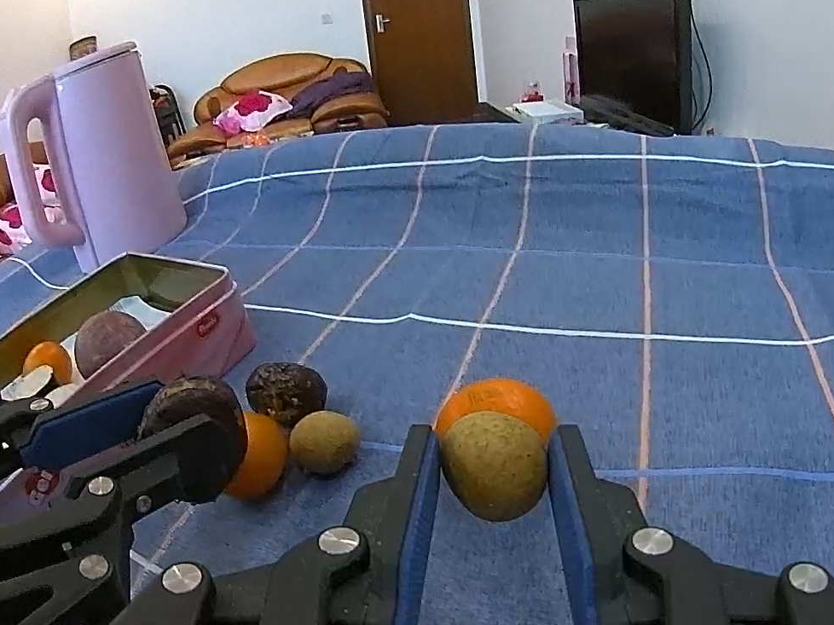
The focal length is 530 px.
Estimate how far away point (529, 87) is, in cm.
320.8
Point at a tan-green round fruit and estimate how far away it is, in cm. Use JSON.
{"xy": [494, 462], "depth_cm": 11.3}
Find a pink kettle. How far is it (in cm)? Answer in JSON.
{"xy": [106, 154], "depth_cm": 38.5}
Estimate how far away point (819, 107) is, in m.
1.06
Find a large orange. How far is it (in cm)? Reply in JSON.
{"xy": [267, 442], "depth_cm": 19.2}
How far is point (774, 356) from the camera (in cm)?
23.6
